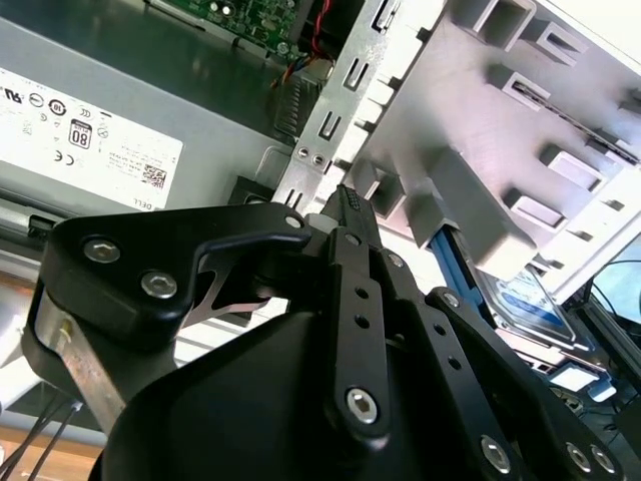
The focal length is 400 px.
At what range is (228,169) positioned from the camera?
182 millimetres

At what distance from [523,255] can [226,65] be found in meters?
0.206

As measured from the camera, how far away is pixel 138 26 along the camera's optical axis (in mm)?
220

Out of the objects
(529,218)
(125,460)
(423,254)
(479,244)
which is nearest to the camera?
(125,460)

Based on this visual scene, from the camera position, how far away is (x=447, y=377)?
78 millimetres

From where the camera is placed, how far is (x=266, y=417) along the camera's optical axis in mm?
63

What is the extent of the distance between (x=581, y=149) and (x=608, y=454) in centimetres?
33.0

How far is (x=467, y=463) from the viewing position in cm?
6.3

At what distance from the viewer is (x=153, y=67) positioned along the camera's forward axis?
178mm

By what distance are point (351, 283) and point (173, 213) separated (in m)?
0.045

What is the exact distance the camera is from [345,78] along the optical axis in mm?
148

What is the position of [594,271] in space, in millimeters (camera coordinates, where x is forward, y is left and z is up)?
(424, -297, -36)

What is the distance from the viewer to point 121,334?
70 millimetres

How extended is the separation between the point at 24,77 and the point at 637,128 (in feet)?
1.379

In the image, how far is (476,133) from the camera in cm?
33.0

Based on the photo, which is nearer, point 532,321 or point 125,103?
point 125,103

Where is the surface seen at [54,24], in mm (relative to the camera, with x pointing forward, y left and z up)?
(165, 111, 90)

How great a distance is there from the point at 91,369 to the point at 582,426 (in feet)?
0.329

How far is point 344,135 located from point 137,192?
4.02 inches

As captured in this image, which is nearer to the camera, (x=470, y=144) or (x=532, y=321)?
(x=532, y=321)

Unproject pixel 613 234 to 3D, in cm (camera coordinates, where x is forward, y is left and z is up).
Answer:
(39.9, -29.9, 0.3)

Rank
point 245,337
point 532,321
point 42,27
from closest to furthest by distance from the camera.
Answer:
point 245,337 → point 42,27 → point 532,321

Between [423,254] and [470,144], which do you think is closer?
[470,144]
